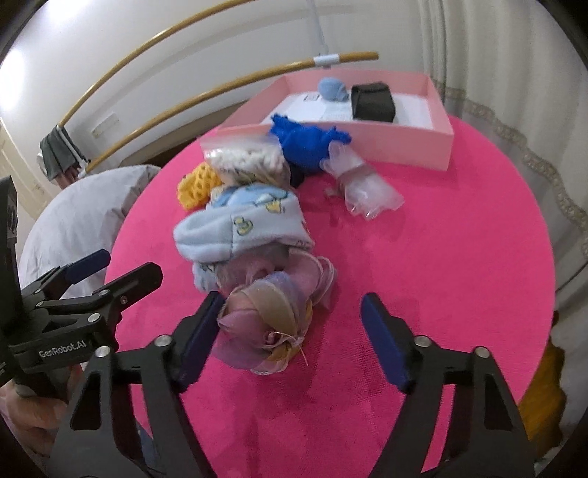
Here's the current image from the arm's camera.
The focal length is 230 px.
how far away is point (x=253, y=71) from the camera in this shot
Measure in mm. 1179
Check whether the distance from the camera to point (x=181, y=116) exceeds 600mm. Yes.
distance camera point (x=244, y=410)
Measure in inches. 4.6
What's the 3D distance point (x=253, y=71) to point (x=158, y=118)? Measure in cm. 67.7
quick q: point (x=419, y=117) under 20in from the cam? Yes.
